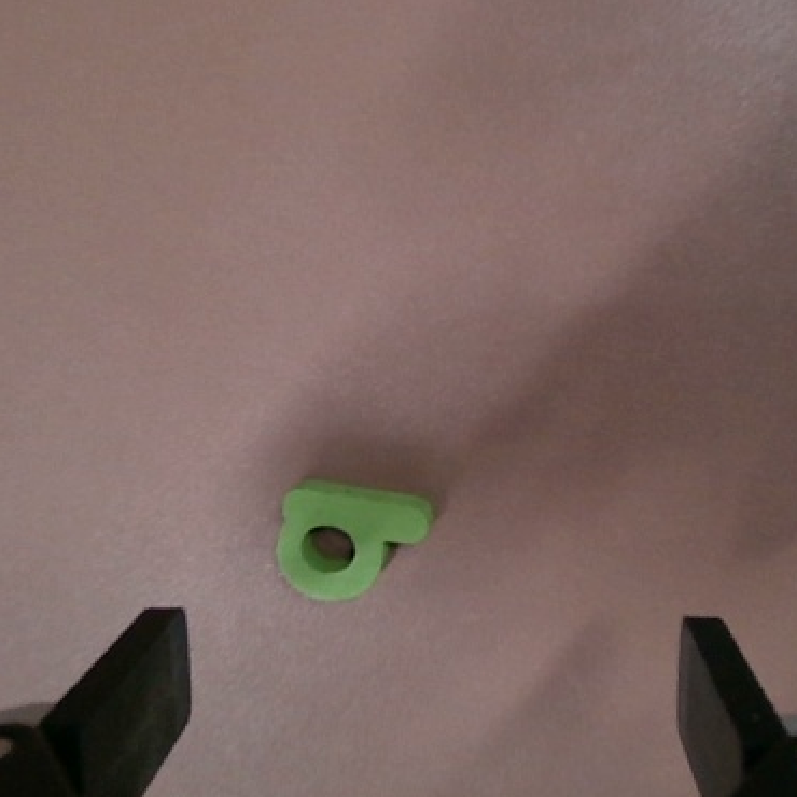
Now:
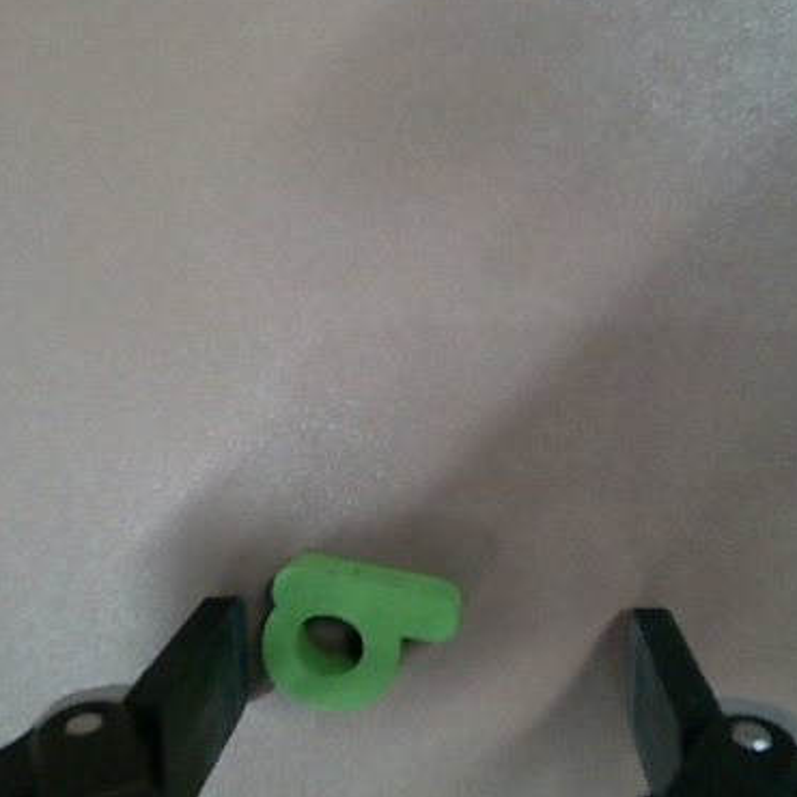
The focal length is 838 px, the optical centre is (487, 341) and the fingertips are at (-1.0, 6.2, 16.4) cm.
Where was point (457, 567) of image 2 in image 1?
[430, 487]
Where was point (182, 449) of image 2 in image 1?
[209, 400]
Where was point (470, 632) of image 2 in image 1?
[443, 537]
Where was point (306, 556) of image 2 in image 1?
[307, 481]
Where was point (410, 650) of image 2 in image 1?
[393, 549]
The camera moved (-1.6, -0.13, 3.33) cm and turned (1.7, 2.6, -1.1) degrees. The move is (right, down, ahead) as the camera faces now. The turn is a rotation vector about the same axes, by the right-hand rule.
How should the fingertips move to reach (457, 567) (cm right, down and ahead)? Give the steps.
Match in image 1: (430, 487)
Lens distortion: small
With the camera's turn undone = (430, 487) rotated by (-1.7, -2.6, 1.1) degrees = (388, 512)
Disparity in x = 388 − 457 = -69 px
Pixels from centre = 388 − 487 = -99 px
Depth = (focal length × move right − pixels from centre × move ahead) ÷ disparity = (838 × (-1.6) − (-99) × 3.33) ÷ (-69) = (-1340.8 − (-329.67)) ÷ (-69) = -1011.13 ÷ (-69) = 14.7 cm
Right of the camera = (x − centre x) × depth ÷ focal length = (457 − 487) × 14.7 ÷ 838 = -0.5 cm
Down from the camera = (y − centre y) × depth ÷ focal length = (567 − 341) × 14.7 ÷ 838 = 4.0 cm
Offset = (right, down, depth) − fingertips = (-0.5, 4.0, 14.7) − (-1.0, 6.2, 16.4) = (0.5, -2.2, -1.7) cm
Between the fingers? no
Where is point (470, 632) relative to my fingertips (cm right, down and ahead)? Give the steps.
Match in image 1: (443, 537)
Lens distortion: small
With the camera's turn undone = (443, 537) rotated by (-1.7, -2.6, 1.1) degrees = (400, 563)
Disparity in x = 400 − 470 = -70 px
Pixels from centre = 400 − 487 = -87 px
Depth = (focal length × move right − pixels from centre × move ahead) ÷ disparity = (838 × (-1.6) − (-87) × 3.33) ÷ (-70) = (-1340.8 − (-289.71)) ÷ (-70) = -1051.09 ÷ (-70) = 15.0 cm
Right of the camera = (x − centre x) × depth ÷ focal length = (470 − 487) × 15.0 ÷ 838 = -0.3 cm
Down from the camera = (y − centre y) × depth ÷ focal length = (632 − 341) × 15.0 ÷ 838 = 5.2 cm
Offset = (right, down, depth) − fingertips = (-0.3, 5.2, 15.0) − (-1.0, 6.2, 16.4) = (0.7, -1.0, -1.4) cm
Between the fingers? maybe
